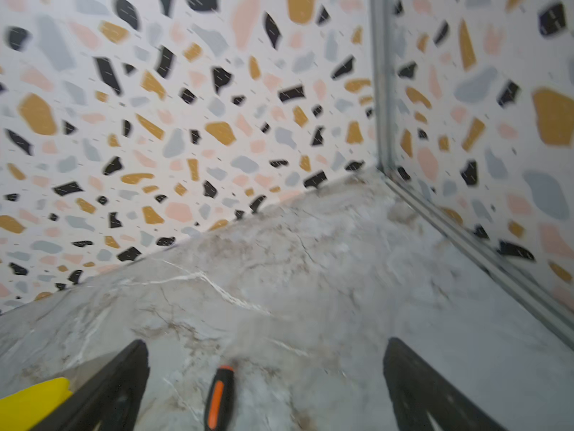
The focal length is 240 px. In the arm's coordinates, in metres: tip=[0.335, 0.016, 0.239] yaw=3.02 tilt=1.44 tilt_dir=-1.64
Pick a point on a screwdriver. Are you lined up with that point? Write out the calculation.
Screwdriver: pixel (220, 397)
Spot straight below the gripper: below the picture
Gap right in the picture ≈ -0.120 m
Gap up in the picture ≈ 0.064 m
Picture right, in the arm's axes = (cos(yaw), sin(yaw)) = (cos(3.02), sin(3.02)) = (-0.993, 0.121)
Picture up, in the arm's axes = (-sin(yaw), cos(yaw)) = (-0.121, -0.993)
Move = gap right · picture right + gap up · picture up = -0.120 · (-0.993, 0.121) + 0.064 · (-0.121, -0.993) = (0.111, -0.078) m
Goal = tip + move = (0.335, 0.016) + (0.111, -0.078) = (0.446, -0.062) m
Distance to move = √(0.111² + (-0.078)²) = 0.136 m
Lined up (within 0.02 m)? 0.136 ≥ 0.02, so no
